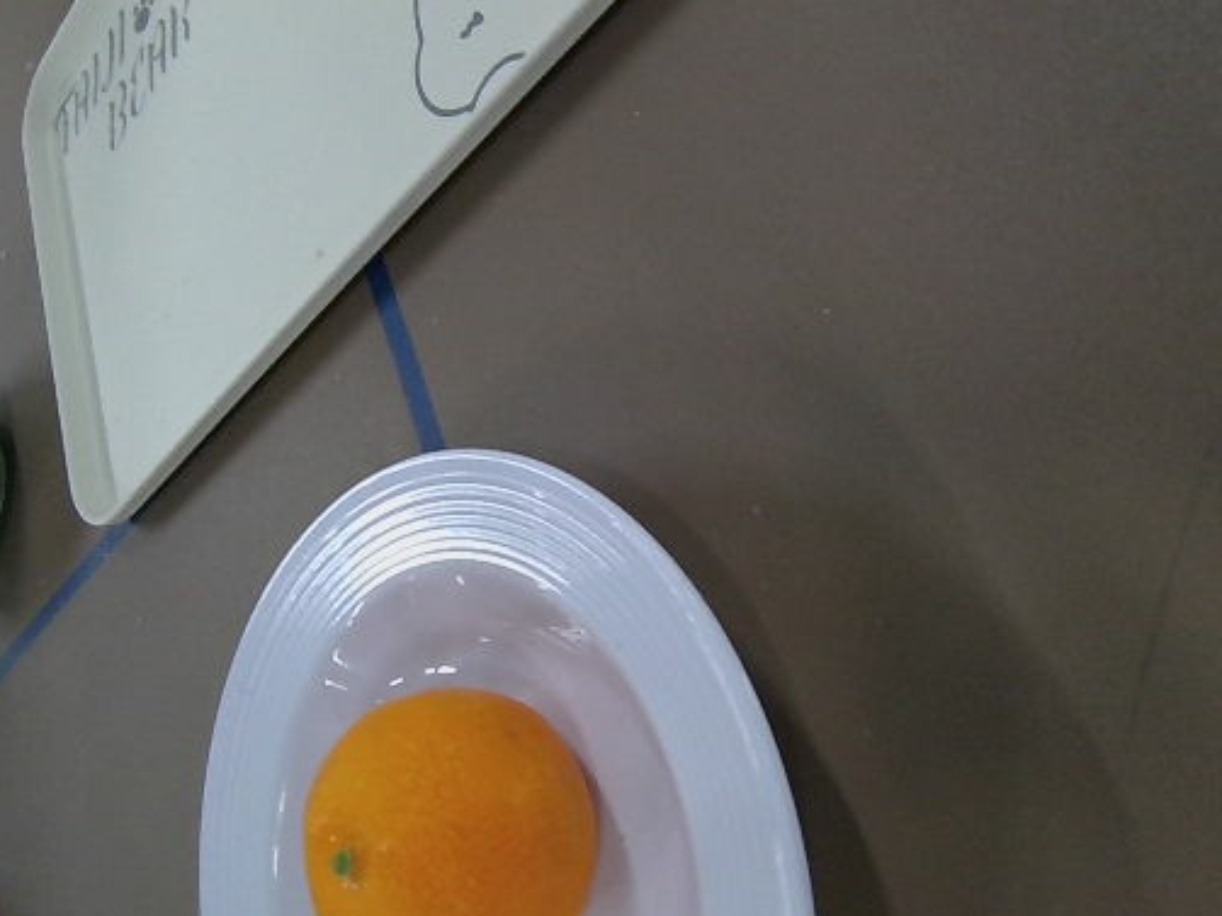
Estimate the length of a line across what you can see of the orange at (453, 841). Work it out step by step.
Actual size ≈ 6.7 cm
Edges: (306, 848), (597, 835)
Apparent size = √((597 − 306)² + (848 − 835)²) = 291 px
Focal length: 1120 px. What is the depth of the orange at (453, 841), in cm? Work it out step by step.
Distance = focal length × actual size ÷ apparent size = 1120 × 6.7 ÷ 291 = 25.8 cm
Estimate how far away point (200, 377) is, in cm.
44.3
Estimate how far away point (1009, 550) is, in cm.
22.6
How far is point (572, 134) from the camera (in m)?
0.320
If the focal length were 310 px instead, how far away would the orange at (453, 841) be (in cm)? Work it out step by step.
Distance = focal length × actual size ÷ apparent size = 310 × 6.7 ÷ 291 = 7.1 cm
